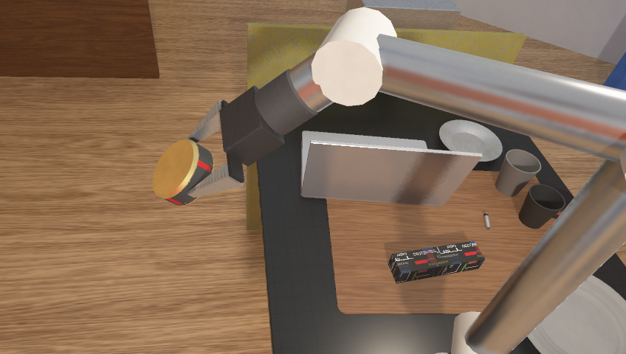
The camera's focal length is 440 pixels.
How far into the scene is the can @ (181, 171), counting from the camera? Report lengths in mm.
549
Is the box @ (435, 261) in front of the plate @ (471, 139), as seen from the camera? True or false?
true
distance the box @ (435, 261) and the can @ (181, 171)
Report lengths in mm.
570
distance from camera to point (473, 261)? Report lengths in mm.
909
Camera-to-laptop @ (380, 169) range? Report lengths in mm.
919
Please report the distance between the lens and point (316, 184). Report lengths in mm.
979
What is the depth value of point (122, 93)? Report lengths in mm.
2351
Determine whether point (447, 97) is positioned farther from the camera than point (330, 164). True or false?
false
